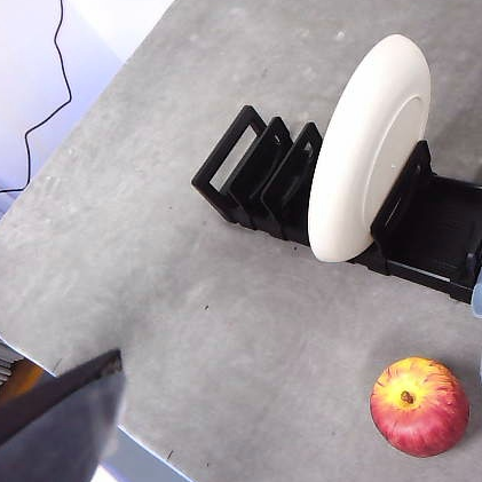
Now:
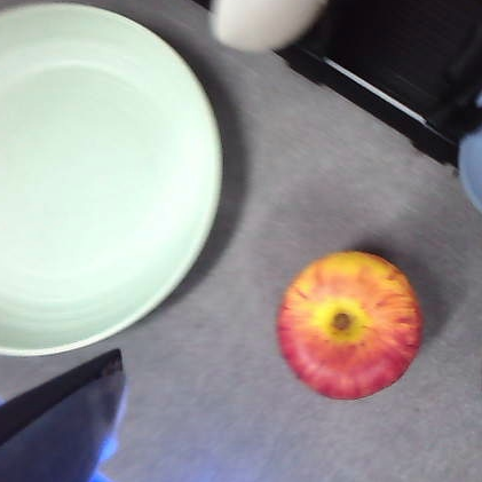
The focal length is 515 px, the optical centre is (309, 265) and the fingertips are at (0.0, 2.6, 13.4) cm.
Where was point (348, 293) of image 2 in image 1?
[406, 378]
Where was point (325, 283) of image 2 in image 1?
[393, 374]
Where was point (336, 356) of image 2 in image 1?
[404, 417]
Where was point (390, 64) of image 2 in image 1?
[428, 255]
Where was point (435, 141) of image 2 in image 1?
[461, 291]
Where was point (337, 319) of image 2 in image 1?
[402, 395]
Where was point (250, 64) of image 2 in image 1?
[347, 273]
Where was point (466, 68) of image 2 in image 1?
[475, 247]
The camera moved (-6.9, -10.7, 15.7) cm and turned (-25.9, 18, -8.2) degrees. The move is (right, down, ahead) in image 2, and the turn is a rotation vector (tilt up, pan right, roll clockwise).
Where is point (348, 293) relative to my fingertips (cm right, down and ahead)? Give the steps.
Match in image 1: (406, 378)
Lens distortion: small
With the camera's turn undone = (406, 378) rotated by (25.9, -18, 8.2) degrees = (241, 141)
Shift in y = 141 - 293 = -152 px
Pixels from centre = 141 - 265 = -124 px
Depth = (focal length · move down - pixels from centre · move ahead) / shift = (515 · (-10.7) - (-124) · 15.7) / (-152) = (-5510.5 - (-1946.8)) / (-152) = -3563.7 / (-152) = 23.4 cm
Right of the camera = (x - centre x) · depth / focal length = (348 - 309) · 23.4 / 515 = 1.8 cm
Down from the camera = (y - centre y) · depth / focal length = (293 - 265) · 23.4 / 515 = 1.3 cm
From the fingertips = (right, down, depth) - fingertips = (1.8, 1.3, 23.4) - (0.0, 2.6, 13.4) = (1.8, -1.3, 10.0) cm
Between the fingers? no
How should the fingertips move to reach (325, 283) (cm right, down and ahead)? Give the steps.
Match in image 1: (393, 374)
Lens distortion: small
With the camera's turn undone = (393, 374) rotated by (25.9, -18, 8.2) degrees = (228, 135)
Shift in y = 135 - 283 = -148 px
Pixels from centre = 135 - 265 = -130 px
Depth = (focal length · move down - pixels from centre · move ahead) / shift = (515 · (-10.7) - (-130) · 15.7) / (-148) = (-5510.5 - (-2041)) / (-148) = -3469.5 / (-148) = 23.4 cm
Right of the camera = (x - centre x) · depth / focal length = (325 - 309) · 23.4 / 515 = 0.7 cm
Down from the camera = (y - centre y) · depth / focal length = (283 - 265) · 23.4 / 515 = 0.8 cm
From the fingertips = (right, down, depth) - fingertips = (0.7, 0.8, 23.4) - (0.0, 2.6, 13.4) = (0.7, -1.8, 10.0) cm
Between the fingers? no
